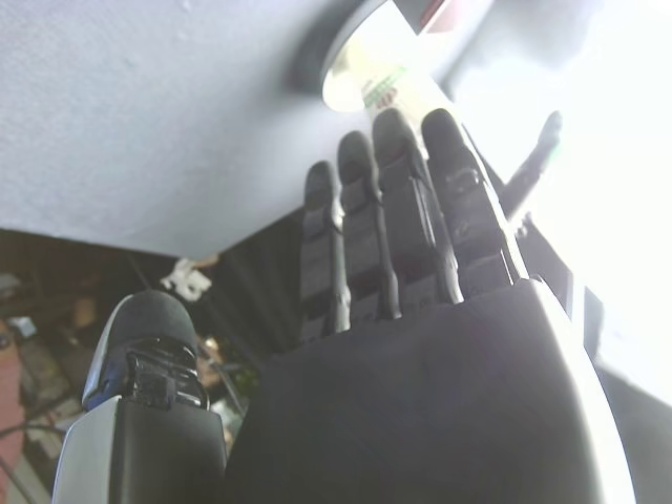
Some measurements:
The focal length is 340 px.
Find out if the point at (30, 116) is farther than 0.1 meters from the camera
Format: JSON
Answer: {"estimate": true}
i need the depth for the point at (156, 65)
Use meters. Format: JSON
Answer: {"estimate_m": 0.244}
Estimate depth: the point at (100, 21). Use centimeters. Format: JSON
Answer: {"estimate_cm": 19.0}
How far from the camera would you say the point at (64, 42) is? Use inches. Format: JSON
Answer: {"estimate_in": 7.4}
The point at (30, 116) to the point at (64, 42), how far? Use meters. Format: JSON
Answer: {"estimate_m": 0.060}
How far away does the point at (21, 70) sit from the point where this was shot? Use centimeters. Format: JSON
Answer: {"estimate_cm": 18.6}
